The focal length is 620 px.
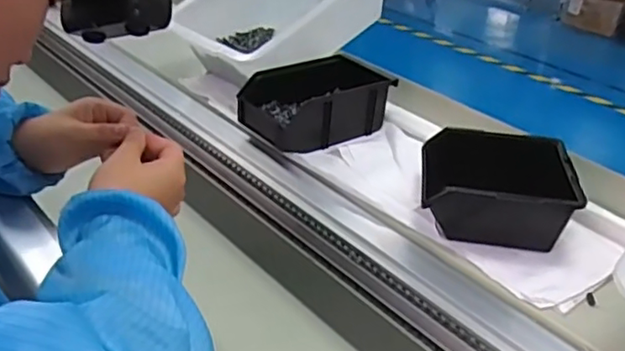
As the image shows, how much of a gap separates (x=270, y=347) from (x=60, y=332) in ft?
1.02

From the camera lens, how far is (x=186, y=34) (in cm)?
77.9

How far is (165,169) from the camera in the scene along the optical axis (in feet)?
1.75

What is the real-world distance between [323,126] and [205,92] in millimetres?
211

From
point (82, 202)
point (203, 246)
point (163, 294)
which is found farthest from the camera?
point (203, 246)

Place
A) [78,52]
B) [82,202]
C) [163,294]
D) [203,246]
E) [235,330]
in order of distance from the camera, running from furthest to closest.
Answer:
[78,52]
[203,246]
[235,330]
[82,202]
[163,294]

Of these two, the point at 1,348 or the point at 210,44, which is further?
the point at 210,44

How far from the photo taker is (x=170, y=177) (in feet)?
1.74

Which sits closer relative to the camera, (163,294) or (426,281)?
(163,294)

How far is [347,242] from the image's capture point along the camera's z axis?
0.57 metres

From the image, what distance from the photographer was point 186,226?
71.0 cm

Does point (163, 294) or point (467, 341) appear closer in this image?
point (163, 294)

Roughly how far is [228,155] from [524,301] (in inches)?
13.77

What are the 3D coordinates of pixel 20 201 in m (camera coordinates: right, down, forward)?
(-0.274, 0.024, 0.586)

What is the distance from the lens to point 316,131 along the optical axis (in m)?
0.68

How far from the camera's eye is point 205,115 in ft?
2.53

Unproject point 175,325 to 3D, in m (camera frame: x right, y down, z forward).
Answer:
(-0.084, 0.092, 0.382)

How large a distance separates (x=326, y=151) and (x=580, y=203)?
27.5cm

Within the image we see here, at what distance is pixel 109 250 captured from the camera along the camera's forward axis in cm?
43.8

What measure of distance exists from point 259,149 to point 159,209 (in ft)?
0.83

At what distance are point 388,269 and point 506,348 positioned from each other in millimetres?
118

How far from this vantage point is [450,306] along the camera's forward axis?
504mm

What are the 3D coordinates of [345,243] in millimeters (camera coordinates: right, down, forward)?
(31, 63, 574)
